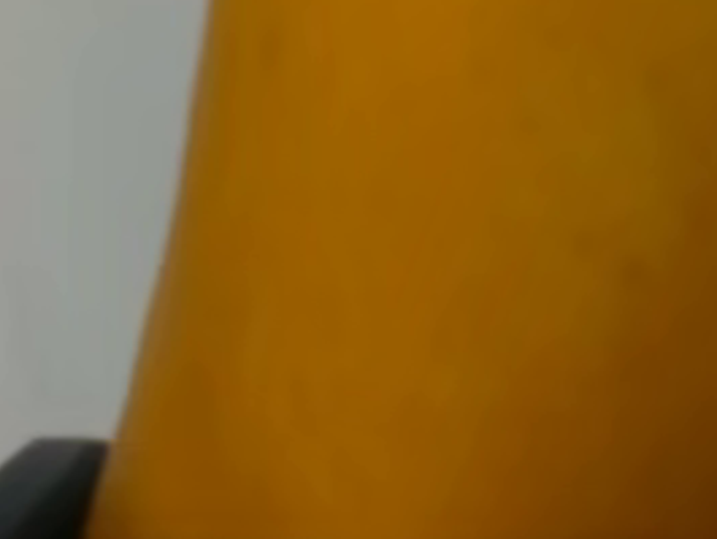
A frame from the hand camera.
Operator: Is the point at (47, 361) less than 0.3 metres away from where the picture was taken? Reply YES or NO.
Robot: NO
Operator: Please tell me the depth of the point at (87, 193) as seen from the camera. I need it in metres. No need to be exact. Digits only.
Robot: 0.36
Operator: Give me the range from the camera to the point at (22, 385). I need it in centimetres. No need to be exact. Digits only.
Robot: 35
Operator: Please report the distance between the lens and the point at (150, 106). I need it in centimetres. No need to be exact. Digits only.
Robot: 37
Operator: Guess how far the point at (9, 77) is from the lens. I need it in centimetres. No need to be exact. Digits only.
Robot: 38
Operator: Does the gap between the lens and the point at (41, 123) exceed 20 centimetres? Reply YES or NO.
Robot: YES
